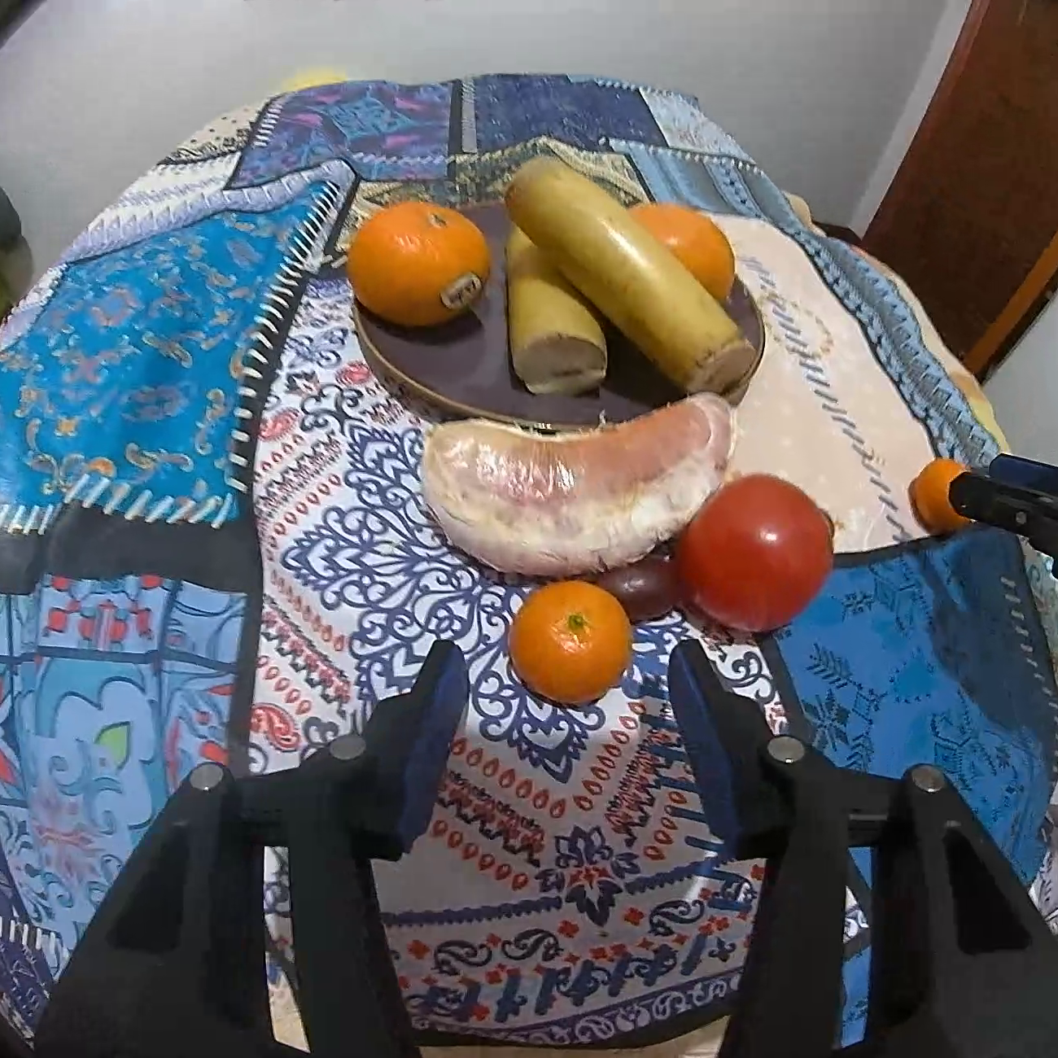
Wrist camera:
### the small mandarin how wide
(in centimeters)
Close to 3.3 cm.

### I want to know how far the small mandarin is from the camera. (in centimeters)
Estimated at 12.6 cm.

